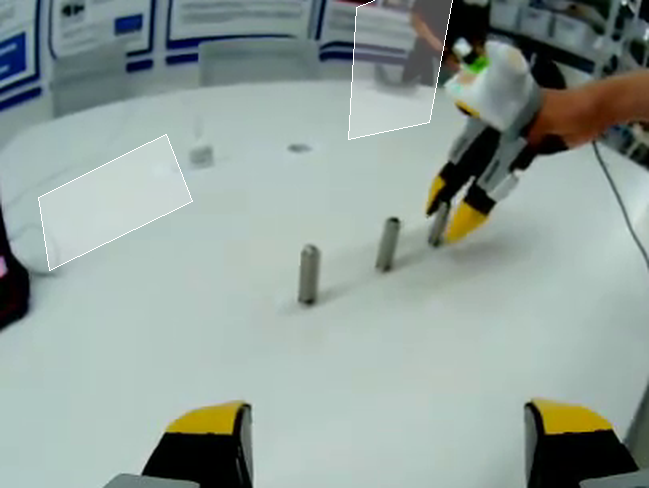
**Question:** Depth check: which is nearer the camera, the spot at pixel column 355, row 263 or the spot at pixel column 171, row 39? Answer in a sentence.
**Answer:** I'd say the spot at pixel column 355, row 263.

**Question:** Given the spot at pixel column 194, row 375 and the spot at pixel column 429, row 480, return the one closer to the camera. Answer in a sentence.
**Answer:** The spot at pixel column 429, row 480 sits closer.

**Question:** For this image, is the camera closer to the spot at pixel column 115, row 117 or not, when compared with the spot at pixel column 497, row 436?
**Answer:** no

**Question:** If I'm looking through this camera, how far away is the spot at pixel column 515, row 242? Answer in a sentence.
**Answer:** It's about 15.4 inches away.

